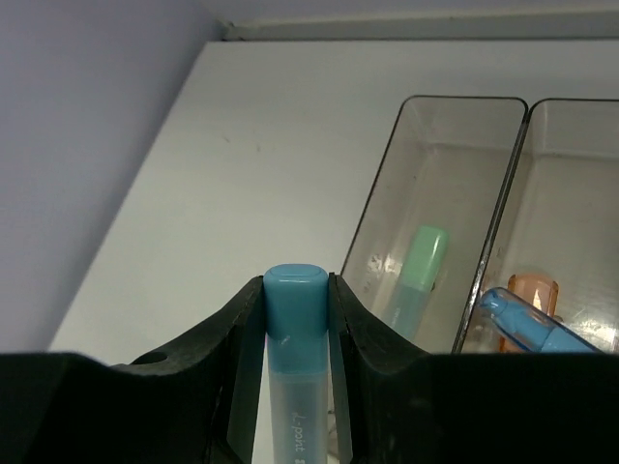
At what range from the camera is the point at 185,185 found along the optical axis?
433mm

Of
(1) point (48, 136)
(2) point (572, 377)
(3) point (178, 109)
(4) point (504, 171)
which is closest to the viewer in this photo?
(2) point (572, 377)

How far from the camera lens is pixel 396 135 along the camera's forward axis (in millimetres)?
248

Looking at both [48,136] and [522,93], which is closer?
[522,93]

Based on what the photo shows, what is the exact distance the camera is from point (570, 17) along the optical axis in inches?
12.00

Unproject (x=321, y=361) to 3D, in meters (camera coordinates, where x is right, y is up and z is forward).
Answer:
(0.004, -0.048, 0.144)

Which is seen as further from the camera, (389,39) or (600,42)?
(389,39)

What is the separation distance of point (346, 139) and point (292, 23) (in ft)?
0.697

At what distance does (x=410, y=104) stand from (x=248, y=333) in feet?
0.676

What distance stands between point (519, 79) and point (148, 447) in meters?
0.331

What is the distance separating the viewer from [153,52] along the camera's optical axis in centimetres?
48.7

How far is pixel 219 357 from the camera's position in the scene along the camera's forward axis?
7.6 cm

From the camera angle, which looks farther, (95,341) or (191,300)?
(95,341)

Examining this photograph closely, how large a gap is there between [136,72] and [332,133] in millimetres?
293

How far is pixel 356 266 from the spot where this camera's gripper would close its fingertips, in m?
0.107

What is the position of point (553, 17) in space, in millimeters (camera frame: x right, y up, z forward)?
(199, 179, 311)

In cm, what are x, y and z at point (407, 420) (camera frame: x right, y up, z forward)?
(0.9, -1.8, 3.7)

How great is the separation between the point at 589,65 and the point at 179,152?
1.323 feet

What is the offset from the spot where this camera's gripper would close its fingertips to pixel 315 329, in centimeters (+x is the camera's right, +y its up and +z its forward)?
(0.7, -1.5, -1.2)

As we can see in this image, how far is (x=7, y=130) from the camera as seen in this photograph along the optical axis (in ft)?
1.296

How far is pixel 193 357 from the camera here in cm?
7.4

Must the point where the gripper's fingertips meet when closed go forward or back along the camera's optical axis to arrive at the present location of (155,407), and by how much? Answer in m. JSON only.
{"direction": "back", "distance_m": 0.101}

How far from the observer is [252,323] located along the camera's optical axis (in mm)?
105

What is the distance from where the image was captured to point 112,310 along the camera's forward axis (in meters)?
0.420

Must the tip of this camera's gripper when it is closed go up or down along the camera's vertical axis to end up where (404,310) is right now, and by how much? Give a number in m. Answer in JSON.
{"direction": "down", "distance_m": 0.031}

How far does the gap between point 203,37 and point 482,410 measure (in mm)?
607

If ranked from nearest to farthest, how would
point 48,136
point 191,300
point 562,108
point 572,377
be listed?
point 572,377 < point 562,108 < point 191,300 < point 48,136
